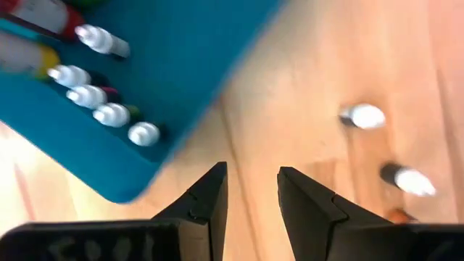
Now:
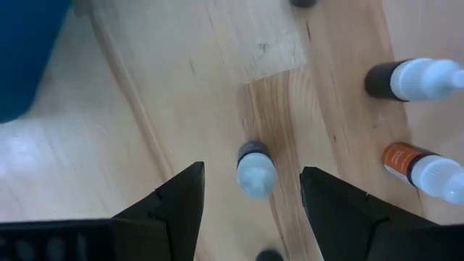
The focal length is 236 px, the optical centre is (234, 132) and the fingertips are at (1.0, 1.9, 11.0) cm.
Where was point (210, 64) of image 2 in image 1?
[291, 148]
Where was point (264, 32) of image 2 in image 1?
[325, 136]
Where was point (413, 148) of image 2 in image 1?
[406, 214]
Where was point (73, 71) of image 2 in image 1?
[205, 141]
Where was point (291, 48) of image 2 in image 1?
[339, 147]
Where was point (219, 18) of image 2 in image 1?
[300, 124]
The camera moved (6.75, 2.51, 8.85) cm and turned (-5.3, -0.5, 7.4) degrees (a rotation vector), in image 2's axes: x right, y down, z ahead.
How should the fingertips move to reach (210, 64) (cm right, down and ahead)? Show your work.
Match in image 1: (291, 148)
Lens distortion: small
Corrected for the turn = (291, 148) rotated by (5.3, 0.5, -7.4) degrees = (293, 119)
Disparity in x = 293 - 210 = 83 px
Pixels from centre = 293 - 234 = 59 px
Depth = (focal length * move right - pixels from centre * move ahead) / disparity = (236 * 6.75 - 59 * 8.85) / 83 = (1593 - 522.15) / 83 = 1070.85 / 83 = 12.9 cm
Right of the camera = (x - centre x) * depth / focal length = (210 - 234) * 12.9 / 236 = -1.3 cm
Down from the camera = (y - centre y) * depth / focal length = (64 - 132) * 12.9 / 236 = -3.7 cm
From the fingertips = (right, down, depth) - fingertips = (-1.3, -3.7, 12.9) - (1.0, 1.9, 11.0) = (-2.3, -5.6, 1.9) cm
Between the fingers? no
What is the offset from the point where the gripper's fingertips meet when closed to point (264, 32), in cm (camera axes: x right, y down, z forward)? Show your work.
Match in image 1: (325, 136)
Lens distortion: small
Corrected for the turn = (325, 136) rotated by (5.3, 0.5, -7.4) degrees = (326, 102)
Disparity in y = 102 - 32 = 70 px
Pixels from centre = 102 - 132 = -30 px
Depth = (focal length * move down - pixels from centre * move ahead) / disparity = (236 * 2.51 - (-30) * 8.85) / 70 = (592.36 - (-265.5)) / 70 = 857.86 / 70 = 12.3 cm
Right of the camera = (x - centre x) * depth / focal length = (264 - 234) * 12.3 / 236 = 1.6 cm
Down from the camera = (y - centre y) * depth / focal length = (32 - 132) * 12.3 / 236 = -5.2 cm
From the fingertips = (right, down, depth) - fingertips = (1.6, -5.2, 12.3) - (1.0, 1.9, 11.0) = (0.6, -7.1, 1.3) cm
Between the fingers? no
